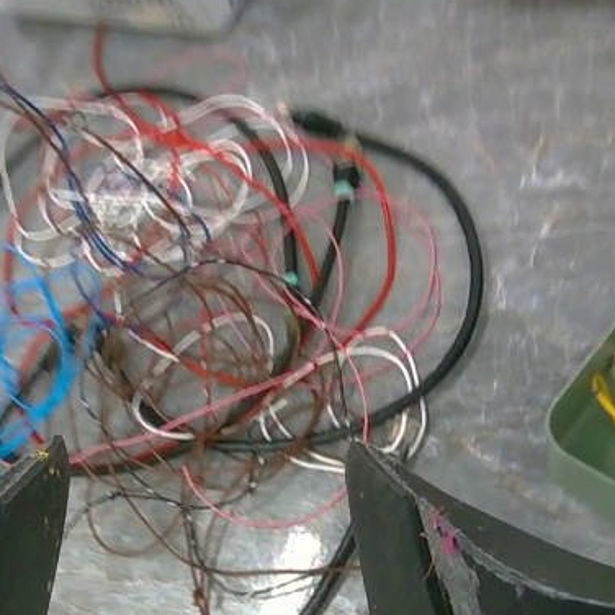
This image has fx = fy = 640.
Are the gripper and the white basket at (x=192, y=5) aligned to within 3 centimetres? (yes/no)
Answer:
No.
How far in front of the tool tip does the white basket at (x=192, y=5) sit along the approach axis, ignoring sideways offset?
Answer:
Roughly 39.7 centimetres ahead of the tips.
